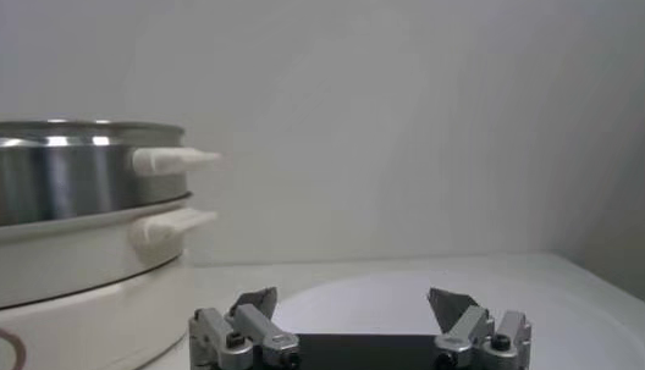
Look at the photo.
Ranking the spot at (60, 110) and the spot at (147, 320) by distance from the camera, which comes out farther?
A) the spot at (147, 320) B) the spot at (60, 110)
B
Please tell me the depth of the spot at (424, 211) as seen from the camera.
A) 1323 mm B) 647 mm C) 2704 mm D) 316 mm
B
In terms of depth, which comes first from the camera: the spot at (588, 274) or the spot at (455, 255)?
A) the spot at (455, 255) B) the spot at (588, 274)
B
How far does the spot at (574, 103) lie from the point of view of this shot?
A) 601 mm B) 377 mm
A
